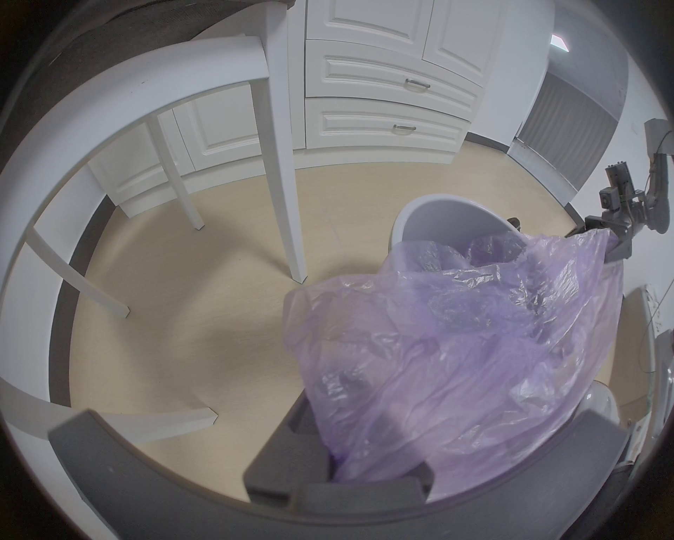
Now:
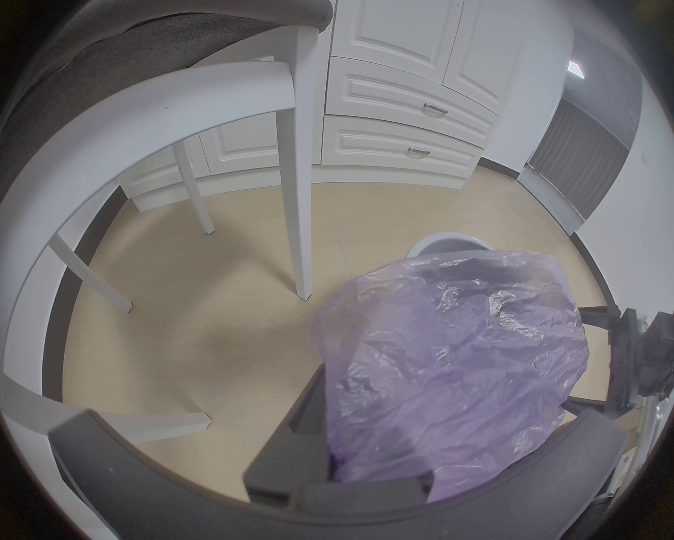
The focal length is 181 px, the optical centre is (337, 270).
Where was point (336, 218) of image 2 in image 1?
[326, 200]
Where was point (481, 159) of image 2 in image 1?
[469, 134]
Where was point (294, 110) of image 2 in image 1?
[268, 80]
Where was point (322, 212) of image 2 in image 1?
[311, 196]
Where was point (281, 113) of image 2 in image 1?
[255, 85]
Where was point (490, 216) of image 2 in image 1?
[483, 189]
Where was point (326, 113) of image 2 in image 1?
[307, 96]
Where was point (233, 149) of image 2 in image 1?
[215, 142]
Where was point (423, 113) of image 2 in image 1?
[405, 89]
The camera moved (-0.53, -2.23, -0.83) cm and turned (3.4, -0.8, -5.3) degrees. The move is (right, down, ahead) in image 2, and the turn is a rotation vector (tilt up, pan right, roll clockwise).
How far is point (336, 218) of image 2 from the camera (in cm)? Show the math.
In image 1: (326, 200)
Lens distortion: small
Corrected for the turn = (326, 200) rotated by (-3.4, 0.8, 5.3) degrees = (335, 212)
Parallax in y = 212 - 218 = -6 px, too small to triangulate
Depth by eye ≈ 57.1 cm
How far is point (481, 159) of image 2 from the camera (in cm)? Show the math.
In image 1: (469, 134)
Lens distortion: too large to triangulate
Depth by eye ≈ 125.9 cm
